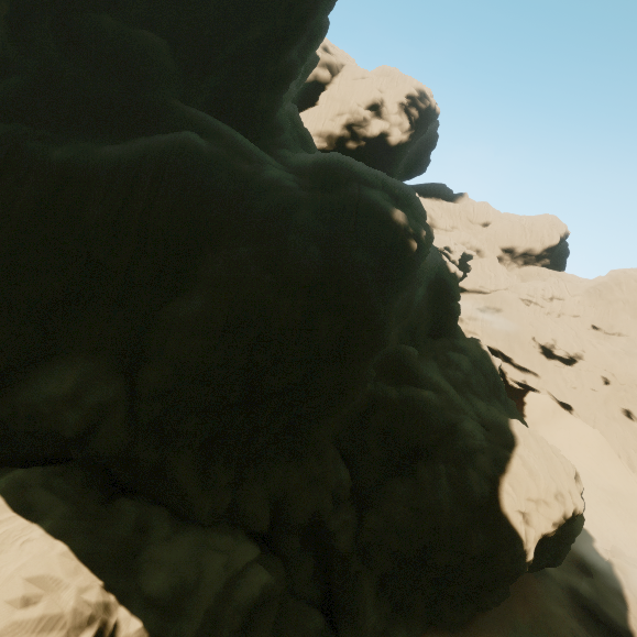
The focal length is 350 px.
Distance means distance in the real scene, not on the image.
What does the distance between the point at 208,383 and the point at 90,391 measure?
18.4ft

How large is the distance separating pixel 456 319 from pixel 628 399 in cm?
2773

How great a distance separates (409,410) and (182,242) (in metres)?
19.9

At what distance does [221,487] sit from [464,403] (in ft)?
67.0

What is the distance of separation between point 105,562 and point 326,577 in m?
14.2

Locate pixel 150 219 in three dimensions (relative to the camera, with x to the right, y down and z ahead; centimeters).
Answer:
(-953, -565, 2021)

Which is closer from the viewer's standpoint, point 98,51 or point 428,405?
point 98,51

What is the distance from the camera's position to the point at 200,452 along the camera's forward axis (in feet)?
64.3

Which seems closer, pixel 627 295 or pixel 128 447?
pixel 128 447

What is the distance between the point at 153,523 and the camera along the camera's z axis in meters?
17.4

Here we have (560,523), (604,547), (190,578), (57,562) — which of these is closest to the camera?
(57,562)

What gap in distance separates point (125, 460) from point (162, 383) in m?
4.32

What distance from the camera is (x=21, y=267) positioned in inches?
720

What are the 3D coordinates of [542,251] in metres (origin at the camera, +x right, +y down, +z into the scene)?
(48.56, -14.59, 74.61)

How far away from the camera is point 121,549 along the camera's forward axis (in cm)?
1489

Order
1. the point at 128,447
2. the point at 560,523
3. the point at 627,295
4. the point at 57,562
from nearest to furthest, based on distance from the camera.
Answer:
1. the point at 57,562
2. the point at 128,447
3. the point at 560,523
4. the point at 627,295

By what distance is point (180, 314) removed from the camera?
1918 centimetres

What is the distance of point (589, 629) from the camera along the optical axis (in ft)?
82.9

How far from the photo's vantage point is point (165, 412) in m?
18.3

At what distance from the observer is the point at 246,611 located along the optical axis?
16328mm

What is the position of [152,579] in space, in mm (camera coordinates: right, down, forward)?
(-6696, 10523, 14522)

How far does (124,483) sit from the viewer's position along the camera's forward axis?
18725 millimetres

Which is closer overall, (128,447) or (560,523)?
(128,447)
